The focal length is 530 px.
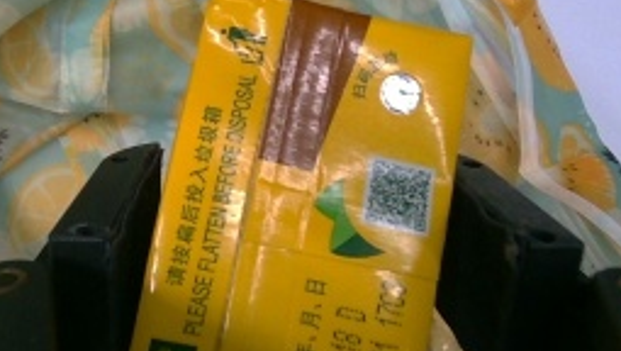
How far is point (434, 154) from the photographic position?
7.7 cm

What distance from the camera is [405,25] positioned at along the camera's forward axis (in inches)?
3.11

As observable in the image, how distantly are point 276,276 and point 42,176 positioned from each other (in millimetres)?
119

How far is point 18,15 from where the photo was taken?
12.7 centimetres

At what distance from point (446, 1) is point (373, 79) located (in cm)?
10.2

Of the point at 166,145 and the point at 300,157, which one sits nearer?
the point at 300,157

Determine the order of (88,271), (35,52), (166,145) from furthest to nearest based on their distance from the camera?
(166,145), (35,52), (88,271)

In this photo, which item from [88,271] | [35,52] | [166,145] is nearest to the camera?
[88,271]

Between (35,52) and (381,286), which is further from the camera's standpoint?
(35,52)

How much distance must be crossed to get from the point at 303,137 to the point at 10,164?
12.1 cm

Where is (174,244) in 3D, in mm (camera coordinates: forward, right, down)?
(65, -17, 9)

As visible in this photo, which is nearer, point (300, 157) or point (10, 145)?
point (300, 157)

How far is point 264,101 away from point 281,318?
0.029 metres

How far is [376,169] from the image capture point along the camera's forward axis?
0.076 meters

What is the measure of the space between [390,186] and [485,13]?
114 millimetres

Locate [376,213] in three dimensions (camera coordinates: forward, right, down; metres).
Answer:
(0.075, 0.009, 0.005)

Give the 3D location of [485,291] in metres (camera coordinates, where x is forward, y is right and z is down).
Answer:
(0.079, 0.024, 0.016)

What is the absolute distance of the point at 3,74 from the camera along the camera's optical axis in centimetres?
14.2

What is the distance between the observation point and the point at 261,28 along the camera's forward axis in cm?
7.4

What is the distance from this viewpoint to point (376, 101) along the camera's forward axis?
77mm

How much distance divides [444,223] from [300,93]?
26mm

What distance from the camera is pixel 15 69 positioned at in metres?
0.142

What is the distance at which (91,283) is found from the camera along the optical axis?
0.066 m
